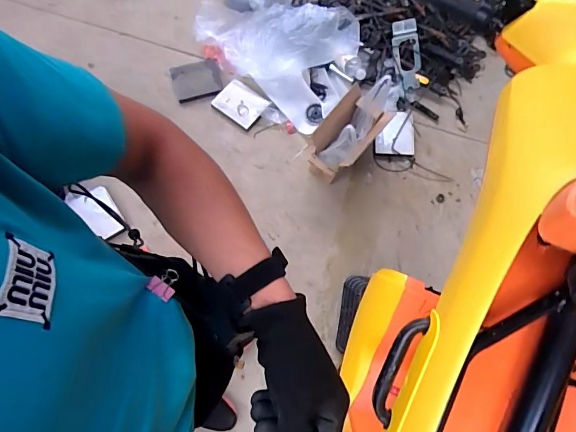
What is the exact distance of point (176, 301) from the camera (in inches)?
16.08

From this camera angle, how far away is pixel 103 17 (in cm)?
181.4

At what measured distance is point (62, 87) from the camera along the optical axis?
279mm

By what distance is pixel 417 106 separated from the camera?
5.326 feet

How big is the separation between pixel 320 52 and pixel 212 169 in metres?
1.268

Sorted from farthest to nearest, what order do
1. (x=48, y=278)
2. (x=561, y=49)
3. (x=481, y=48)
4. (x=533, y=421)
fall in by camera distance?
(x=481, y=48) > (x=561, y=49) > (x=533, y=421) > (x=48, y=278)

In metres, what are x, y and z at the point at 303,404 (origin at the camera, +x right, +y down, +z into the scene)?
(0.013, 0.157, 0.332)

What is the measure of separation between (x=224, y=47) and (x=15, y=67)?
1.515m

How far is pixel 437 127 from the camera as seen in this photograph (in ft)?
5.290

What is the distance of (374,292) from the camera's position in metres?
0.990

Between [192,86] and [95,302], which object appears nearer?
[95,302]

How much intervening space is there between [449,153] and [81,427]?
1568 mm

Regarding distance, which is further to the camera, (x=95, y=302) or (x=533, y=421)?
(x=533, y=421)

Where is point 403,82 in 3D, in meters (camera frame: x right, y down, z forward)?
(0.464, -0.536, 1.622)

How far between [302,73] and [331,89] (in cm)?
15.4

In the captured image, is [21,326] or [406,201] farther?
[406,201]

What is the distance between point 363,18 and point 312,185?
0.734m

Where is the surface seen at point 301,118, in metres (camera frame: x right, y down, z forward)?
(0.056, -0.377, 1.582)

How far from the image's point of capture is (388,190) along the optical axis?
5.009ft

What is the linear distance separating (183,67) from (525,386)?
160.3 cm

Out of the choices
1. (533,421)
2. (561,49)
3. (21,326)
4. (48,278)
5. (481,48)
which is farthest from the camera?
(481,48)

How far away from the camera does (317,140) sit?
1.428 meters

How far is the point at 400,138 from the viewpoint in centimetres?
155.6
